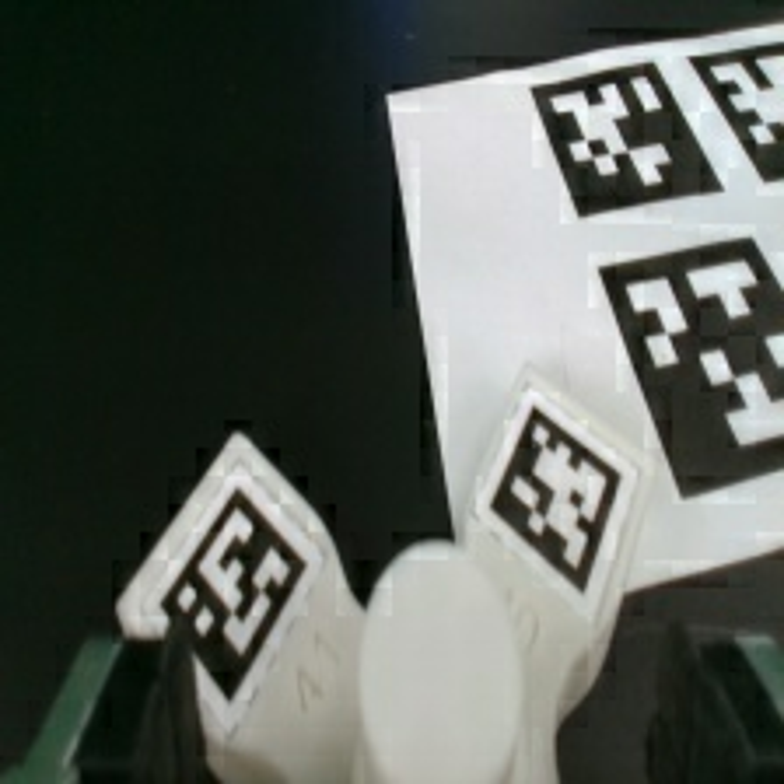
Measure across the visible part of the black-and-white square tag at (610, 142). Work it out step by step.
True size ≈ 4.4 cm
Opposite edges: (559, 154), (685, 125)
Size in the image = √((685 − 559)² + (154 − 125)²) = 129 px
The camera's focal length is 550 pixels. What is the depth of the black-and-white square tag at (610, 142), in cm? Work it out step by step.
Depth = focal length × true size / size in the image = 550 × 4.4 / 129 = 18.8 cm
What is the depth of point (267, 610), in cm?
10.4
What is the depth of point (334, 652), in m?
0.099
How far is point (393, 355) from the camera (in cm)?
14.7
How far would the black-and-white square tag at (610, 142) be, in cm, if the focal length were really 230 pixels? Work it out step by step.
Depth = focal length × true size / size in the image = 230 × 4.4 / 129 = 7.8 cm
